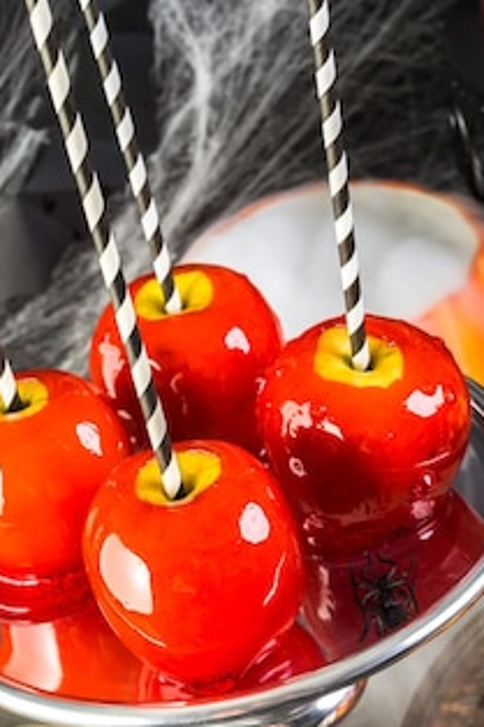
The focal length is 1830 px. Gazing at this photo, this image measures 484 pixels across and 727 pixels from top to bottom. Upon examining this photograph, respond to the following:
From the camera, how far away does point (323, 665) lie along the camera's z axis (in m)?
0.75

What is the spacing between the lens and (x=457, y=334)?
110 cm

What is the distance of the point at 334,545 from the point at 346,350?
0.09 m

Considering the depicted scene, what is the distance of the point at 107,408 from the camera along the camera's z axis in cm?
81

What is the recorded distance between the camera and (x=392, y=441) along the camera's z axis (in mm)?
763

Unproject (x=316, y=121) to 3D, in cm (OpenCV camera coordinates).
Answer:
(5, -16, 122)

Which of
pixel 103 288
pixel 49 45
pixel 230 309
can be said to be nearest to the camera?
pixel 49 45

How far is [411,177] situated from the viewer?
1289 millimetres

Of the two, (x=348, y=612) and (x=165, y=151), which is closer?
(x=348, y=612)

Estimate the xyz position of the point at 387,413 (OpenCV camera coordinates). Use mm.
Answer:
(60, 20, 759)

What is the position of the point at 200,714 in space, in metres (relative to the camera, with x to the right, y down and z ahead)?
(-0.02, 0.14, 0.73)

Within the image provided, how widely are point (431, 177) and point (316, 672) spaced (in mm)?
619

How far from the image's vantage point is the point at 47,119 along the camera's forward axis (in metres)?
1.10

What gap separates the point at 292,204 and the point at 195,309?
0.35m

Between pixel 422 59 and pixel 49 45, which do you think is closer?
pixel 49 45

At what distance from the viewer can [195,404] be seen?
0.83 m

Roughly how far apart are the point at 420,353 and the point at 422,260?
36 centimetres

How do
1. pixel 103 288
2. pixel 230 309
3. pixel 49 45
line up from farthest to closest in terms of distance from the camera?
pixel 103 288 → pixel 230 309 → pixel 49 45

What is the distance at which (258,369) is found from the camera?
2.77ft

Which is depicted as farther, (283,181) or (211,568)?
(283,181)

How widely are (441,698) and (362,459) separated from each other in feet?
0.77

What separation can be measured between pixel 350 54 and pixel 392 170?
10 cm

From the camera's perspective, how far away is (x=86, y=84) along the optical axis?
1.11 metres
